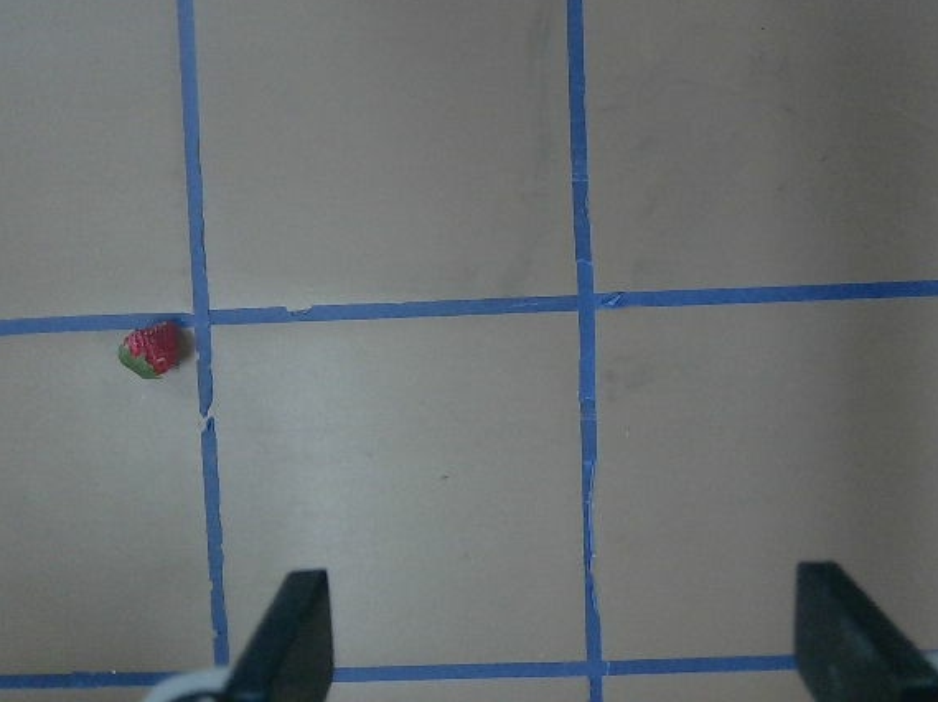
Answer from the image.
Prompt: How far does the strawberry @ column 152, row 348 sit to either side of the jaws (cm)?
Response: left: 22.4cm

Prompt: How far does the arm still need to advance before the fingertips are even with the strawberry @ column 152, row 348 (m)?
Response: 0.299m

